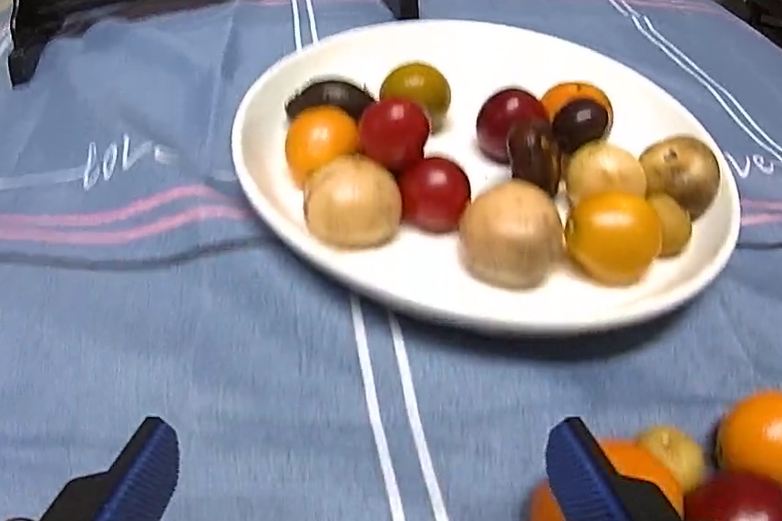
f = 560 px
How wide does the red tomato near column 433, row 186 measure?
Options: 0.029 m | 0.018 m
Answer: 0.029 m
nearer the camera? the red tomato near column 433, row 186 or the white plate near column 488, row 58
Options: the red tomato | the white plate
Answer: the red tomato
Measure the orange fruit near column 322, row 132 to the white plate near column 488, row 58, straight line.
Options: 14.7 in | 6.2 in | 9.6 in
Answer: 6.2 in
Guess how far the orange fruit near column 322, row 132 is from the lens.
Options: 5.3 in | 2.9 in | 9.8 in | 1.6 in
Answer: 9.8 in
